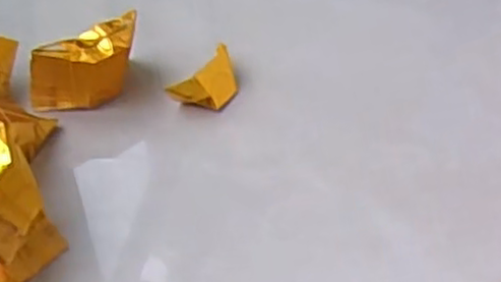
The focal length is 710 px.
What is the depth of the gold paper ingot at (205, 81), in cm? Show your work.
Opposite edges: (168, 94), (226, 46)
Actual span ≈ 5.7 cm
Span in the image = √((226 - 168)² + (94 - 46)²) = 75 px
Depth = focal length × actual span / span in the image = 710 × 5.7 / 75 = 54.0 cm
